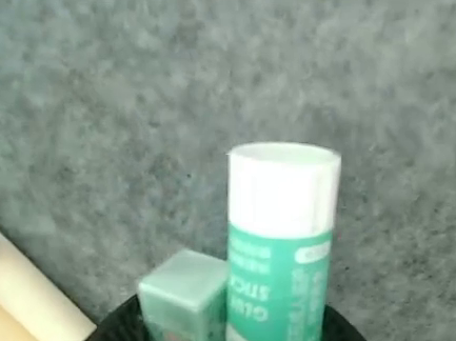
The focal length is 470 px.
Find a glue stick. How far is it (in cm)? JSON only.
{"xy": [282, 198], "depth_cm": 7.6}
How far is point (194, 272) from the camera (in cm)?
10.5
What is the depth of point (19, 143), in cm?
11.5
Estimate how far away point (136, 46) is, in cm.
11.1
